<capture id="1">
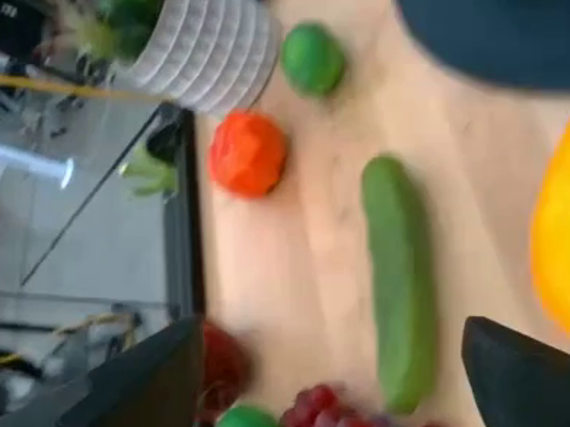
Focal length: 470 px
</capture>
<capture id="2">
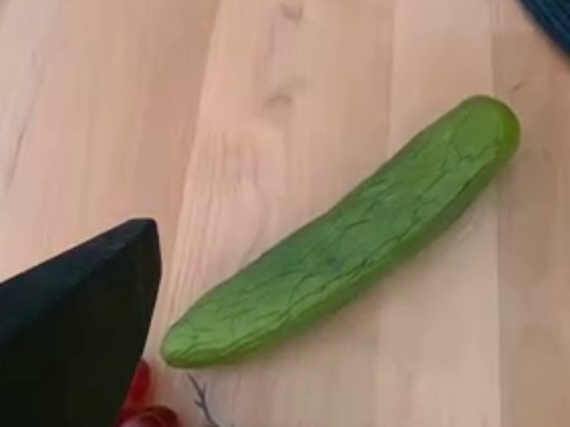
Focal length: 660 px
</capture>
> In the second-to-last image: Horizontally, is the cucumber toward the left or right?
right
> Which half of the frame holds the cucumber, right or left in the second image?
right
